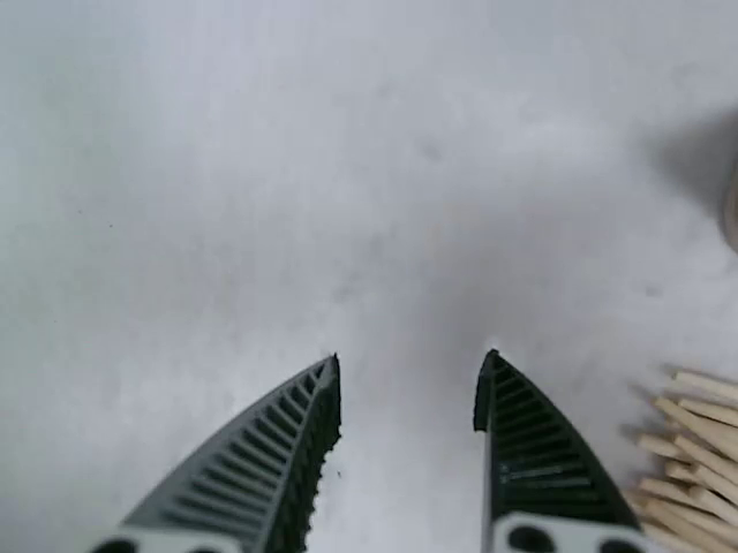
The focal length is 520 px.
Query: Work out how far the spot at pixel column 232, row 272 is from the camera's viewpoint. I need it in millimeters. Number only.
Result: 176
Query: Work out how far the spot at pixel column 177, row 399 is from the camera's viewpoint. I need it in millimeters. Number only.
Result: 175
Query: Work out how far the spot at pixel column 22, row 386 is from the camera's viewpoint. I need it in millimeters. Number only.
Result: 178
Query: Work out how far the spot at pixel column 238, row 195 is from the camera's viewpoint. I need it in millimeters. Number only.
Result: 177
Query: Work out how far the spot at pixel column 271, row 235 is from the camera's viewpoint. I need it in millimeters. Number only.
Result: 177
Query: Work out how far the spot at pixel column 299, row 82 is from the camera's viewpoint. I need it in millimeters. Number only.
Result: 178
